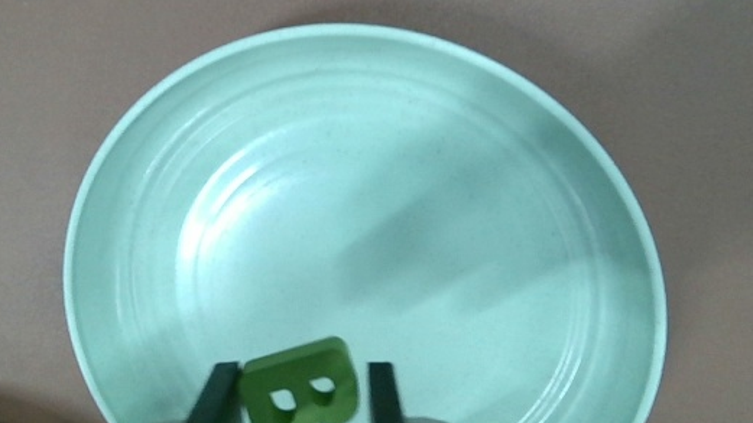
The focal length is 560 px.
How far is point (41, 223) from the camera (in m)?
0.23
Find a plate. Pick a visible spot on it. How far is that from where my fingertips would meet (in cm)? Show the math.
Where the fingertips would meet: pixel (303, 389), depth: about 16.4 cm
Plate: pixel (363, 184), depth: about 20.2 cm
Forward = object depth - fingertip depth = 20.2 - 16.4 = 3.8 cm
Right of the fingertips: about 1.9 cm
Down from the fingertips: about -6.0 cm
Distance = sqrt(forward^2 + right^2 + down^2) = sqrt(3.8^2 + 1.9^2 + (-6.0)^2) = 7.4 cm
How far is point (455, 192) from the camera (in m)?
0.20
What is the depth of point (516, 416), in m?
0.21
